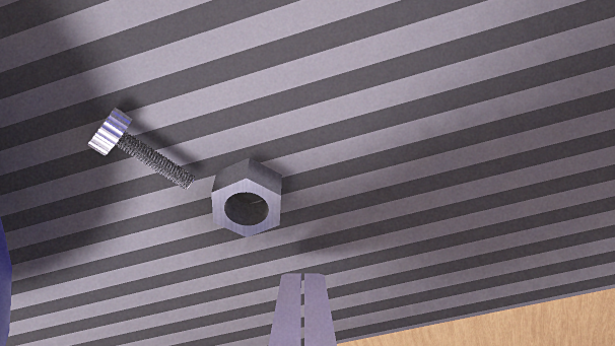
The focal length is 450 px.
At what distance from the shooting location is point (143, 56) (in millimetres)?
110

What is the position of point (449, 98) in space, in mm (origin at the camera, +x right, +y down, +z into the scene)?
(38, -20, 119)

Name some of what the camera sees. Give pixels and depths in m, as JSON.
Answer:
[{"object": "bolt", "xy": [135, 147], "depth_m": 0.117}, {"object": "nut", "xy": [242, 211], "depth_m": 0.135}]

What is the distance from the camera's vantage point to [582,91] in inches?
4.67

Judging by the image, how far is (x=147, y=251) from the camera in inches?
5.92

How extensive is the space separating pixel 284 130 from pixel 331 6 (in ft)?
0.116

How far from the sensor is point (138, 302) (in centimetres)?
16.6

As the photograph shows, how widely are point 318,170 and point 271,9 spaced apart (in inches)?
1.90

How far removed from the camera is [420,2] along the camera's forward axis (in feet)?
0.341

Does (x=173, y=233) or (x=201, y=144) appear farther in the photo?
(x=173, y=233)

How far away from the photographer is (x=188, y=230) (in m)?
0.145

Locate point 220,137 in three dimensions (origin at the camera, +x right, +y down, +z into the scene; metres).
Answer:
(-0.024, -0.010, 0.125)

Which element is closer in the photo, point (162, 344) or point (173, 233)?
point (173, 233)

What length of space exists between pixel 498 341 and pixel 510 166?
139.9 cm

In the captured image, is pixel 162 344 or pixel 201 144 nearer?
pixel 201 144

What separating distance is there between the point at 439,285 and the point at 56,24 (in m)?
0.145

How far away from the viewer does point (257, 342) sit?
18.3cm

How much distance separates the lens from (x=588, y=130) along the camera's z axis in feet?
0.412
